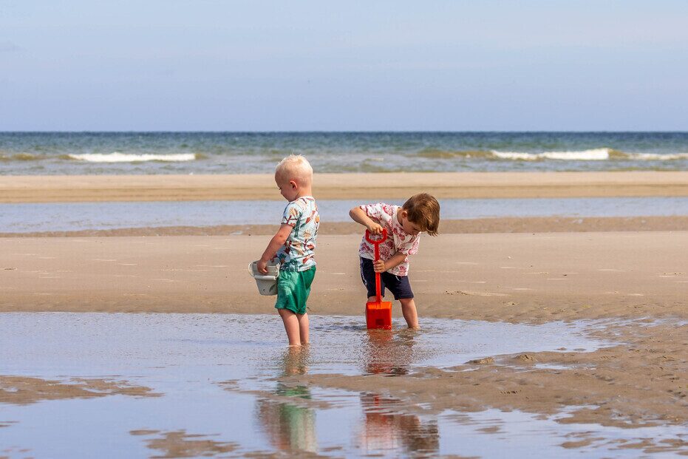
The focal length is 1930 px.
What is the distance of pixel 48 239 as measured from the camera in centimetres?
2389

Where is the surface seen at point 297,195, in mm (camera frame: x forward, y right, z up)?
(11664, -281, 205)

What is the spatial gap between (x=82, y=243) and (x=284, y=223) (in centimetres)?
1192

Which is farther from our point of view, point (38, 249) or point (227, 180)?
point (227, 180)

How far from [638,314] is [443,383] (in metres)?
4.63

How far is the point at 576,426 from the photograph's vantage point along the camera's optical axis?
759cm

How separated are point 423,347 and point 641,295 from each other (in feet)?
13.7

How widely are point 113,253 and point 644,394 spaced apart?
1294cm

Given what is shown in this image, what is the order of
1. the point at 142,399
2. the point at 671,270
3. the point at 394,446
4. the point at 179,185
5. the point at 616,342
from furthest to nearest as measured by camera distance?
the point at 179,185 > the point at 671,270 > the point at 616,342 > the point at 142,399 > the point at 394,446

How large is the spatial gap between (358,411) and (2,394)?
172 cm

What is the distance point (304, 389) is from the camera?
9.02 meters

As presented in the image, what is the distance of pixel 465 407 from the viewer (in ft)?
27.1

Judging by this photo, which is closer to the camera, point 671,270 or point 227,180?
point 671,270

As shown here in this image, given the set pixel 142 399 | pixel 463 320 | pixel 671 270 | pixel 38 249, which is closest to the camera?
pixel 142 399

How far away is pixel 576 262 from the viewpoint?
19.2 meters

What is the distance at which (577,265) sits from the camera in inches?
737

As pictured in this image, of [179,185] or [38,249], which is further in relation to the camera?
[179,185]

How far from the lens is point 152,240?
77.8ft

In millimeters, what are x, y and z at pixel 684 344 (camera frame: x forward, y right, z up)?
(11000, 1941, -657)

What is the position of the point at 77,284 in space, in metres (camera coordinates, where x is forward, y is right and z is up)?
(16.61, -2.29, -0.48)

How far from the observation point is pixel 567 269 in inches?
718

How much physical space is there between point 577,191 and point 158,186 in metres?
10.5

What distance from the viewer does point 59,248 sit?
71.3ft
